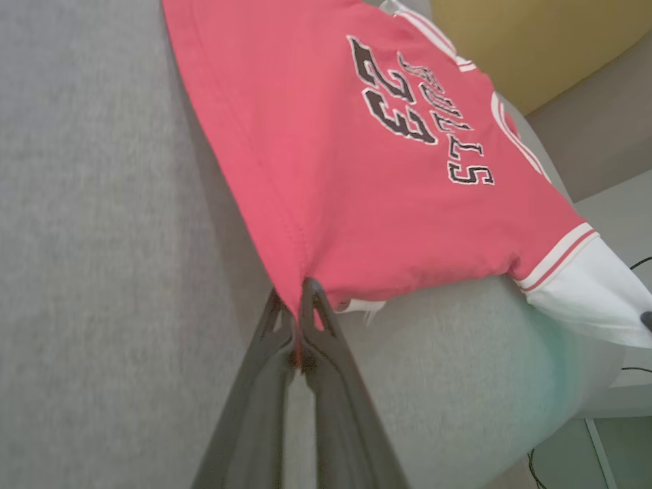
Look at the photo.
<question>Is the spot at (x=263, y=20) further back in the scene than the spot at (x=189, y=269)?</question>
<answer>Yep.</answer>
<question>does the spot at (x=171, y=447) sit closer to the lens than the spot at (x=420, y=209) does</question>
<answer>Yep.</answer>
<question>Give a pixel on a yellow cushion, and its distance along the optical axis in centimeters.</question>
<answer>(x=541, y=41), 64 centimetres</answer>
